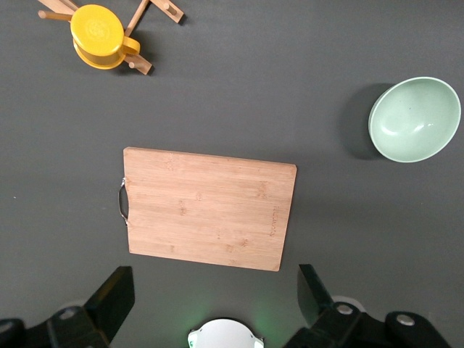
Depth-wise, along the approach, the cutting board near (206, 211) lies in front of the fingers by 403 mm.
Measured against the claw, the cutting board lies left.
